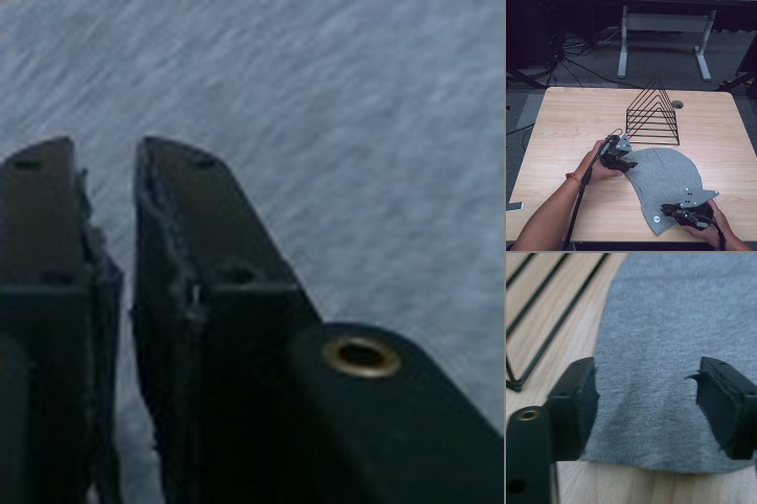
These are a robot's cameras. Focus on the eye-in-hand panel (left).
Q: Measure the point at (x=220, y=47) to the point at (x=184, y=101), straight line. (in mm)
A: Roughly 13 millimeters in a straight line.
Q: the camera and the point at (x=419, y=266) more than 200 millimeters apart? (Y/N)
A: N.
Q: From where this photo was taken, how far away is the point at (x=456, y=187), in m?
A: Close to 0.153 meters.
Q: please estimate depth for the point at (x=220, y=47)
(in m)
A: It's roughly 0.159 meters from the lens.
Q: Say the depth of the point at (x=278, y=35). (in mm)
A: Somewhere near 161 millimeters.
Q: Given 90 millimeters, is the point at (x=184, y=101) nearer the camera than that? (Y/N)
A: N.
